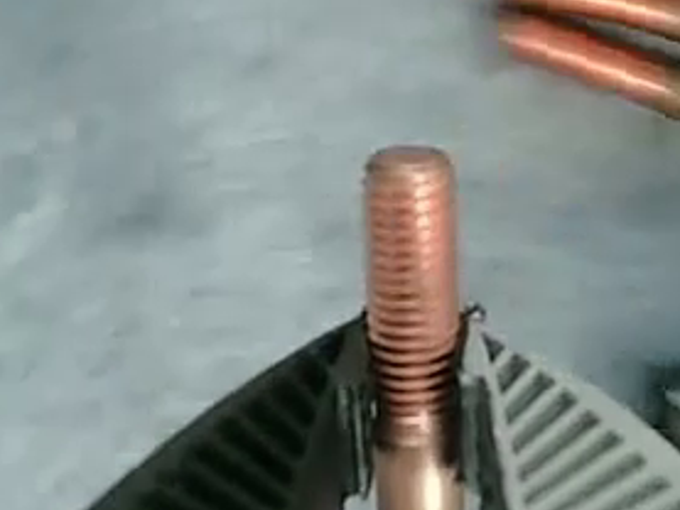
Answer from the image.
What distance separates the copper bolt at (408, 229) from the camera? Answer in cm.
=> 11.7
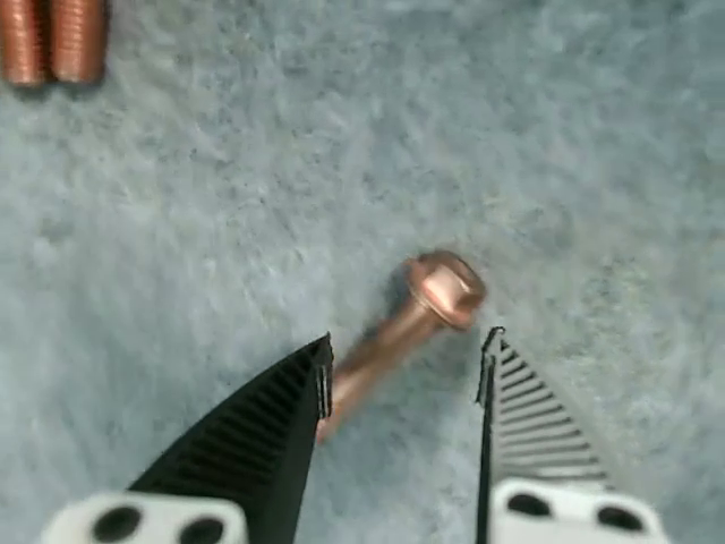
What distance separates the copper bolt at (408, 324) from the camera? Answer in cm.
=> 12.2
